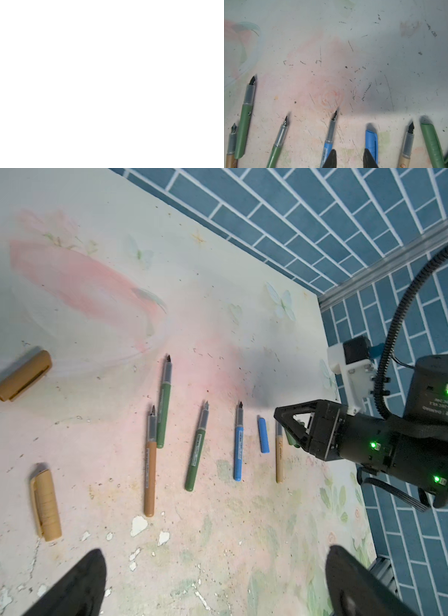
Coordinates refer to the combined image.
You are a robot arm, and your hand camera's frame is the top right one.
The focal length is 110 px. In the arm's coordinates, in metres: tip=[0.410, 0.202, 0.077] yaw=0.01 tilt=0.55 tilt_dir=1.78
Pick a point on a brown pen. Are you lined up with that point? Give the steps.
Brown pen: pixel (406, 145)
Spot straight below the gripper: (352, 133)
Error right in the image ≈ 0.074 m
Error up in the image ≈ -0.011 m
Image right, in the arm's axes = (cos(yaw), sin(yaw)) = (cos(0.01), sin(0.01)) = (1.000, 0.010)
Image up, in the arm's axes = (-sin(yaw), cos(yaw)) = (-0.010, 1.000)
Move = error right · image right + error up · image up = 0.074 · (1.000, 0.010) + (-0.011) · (-0.010, 1.000) = (0.074, -0.010) m
New position = tip + move = (0.410, 0.202) + (0.074, -0.010) = (0.484, 0.192) m
Distance to move = √(0.074² + (-0.010)²) = 0.075 m
Lined up (within 0.02 m)? 0.075 ≥ 0.02, so no
